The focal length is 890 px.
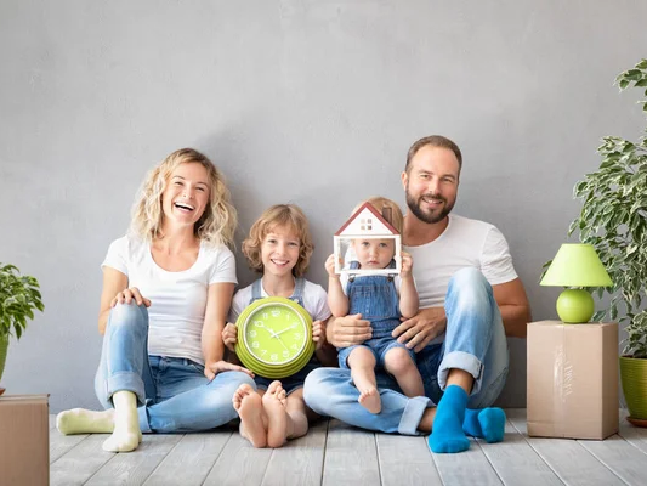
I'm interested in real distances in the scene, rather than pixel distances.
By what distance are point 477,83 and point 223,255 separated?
1.16 m

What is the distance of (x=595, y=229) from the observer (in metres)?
3.01

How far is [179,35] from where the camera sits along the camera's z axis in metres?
3.39

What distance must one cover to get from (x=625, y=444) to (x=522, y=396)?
740 mm

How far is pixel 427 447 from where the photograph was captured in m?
2.57

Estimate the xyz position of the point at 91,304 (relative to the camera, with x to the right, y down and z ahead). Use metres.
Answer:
(-0.88, 0.23, 3.39)

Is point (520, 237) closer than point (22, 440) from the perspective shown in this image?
No

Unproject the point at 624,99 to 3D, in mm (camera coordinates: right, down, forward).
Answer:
(1148, -549, 3361)

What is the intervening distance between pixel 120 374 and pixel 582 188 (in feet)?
5.37

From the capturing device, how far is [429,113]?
3368mm

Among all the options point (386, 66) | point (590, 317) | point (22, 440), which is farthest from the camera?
point (386, 66)

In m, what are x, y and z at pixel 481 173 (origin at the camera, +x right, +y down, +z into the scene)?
(0.60, -0.27, 3.38)

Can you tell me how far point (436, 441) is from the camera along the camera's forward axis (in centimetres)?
251

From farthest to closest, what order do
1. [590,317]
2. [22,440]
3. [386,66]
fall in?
[386,66]
[590,317]
[22,440]

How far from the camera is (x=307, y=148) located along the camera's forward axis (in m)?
3.39

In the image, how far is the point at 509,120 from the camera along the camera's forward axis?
3367 mm

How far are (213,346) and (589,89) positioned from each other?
171cm

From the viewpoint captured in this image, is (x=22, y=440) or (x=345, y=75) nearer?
(x=22, y=440)

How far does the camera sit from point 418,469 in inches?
90.5

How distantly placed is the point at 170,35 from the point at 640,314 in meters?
1.99

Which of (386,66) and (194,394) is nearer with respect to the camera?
(194,394)

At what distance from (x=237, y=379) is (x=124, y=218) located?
0.89 meters

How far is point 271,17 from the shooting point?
3376 millimetres
